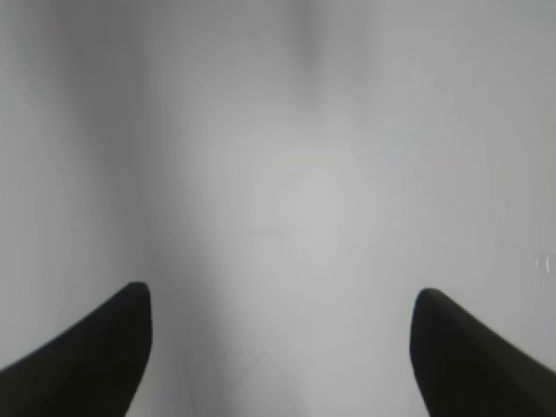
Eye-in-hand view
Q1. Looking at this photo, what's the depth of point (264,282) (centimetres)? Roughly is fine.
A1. 26 centimetres

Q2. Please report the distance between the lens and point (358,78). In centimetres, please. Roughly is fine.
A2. 22 centimetres

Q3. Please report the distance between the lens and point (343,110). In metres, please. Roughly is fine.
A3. 0.23 metres

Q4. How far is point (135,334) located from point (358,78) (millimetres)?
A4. 168 millimetres

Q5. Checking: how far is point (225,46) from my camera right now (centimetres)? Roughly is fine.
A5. 22 centimetres

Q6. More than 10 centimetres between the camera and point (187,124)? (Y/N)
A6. Y

